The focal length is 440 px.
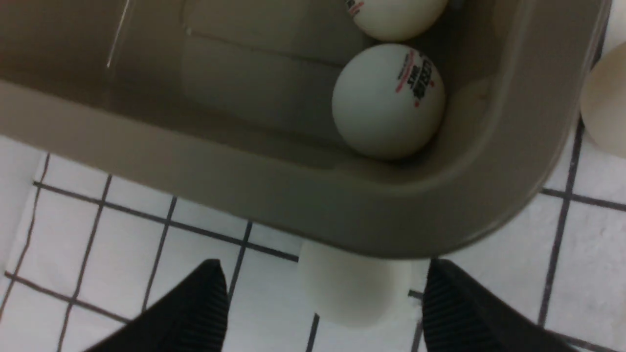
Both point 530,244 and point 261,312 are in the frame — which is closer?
point 530,244

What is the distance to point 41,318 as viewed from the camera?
218 mm

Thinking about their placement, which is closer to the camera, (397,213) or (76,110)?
(397,213)

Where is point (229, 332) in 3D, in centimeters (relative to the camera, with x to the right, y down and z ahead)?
(-3.6, 6.4, 18.8)

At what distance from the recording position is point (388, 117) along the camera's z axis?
0.469ft

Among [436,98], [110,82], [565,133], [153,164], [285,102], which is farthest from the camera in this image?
[110,82]

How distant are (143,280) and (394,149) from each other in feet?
0.436

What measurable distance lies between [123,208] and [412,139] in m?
0.144

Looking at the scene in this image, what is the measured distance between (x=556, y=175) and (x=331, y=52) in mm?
104

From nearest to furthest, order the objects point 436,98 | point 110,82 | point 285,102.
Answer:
point 436,98, point 285,102, point 110,82

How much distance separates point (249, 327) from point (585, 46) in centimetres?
15.5

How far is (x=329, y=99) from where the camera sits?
19.3 centimetres

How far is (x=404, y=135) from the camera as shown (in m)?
0.144

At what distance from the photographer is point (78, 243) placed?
219 millimetres

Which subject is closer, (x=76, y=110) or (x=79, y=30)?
(x=76, y=110)

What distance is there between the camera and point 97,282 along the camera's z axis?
212mm

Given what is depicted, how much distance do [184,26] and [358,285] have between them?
0.157 metres

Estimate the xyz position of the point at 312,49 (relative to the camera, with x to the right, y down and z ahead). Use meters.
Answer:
(-0.001, -0.059, 0.199)

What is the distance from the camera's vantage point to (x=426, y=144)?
5.94 inches

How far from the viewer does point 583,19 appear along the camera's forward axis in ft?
0.283

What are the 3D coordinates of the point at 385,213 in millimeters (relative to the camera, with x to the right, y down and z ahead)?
(14, 7, 90)

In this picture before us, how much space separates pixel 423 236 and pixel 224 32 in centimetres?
16.5

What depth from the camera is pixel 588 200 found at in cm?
15.8
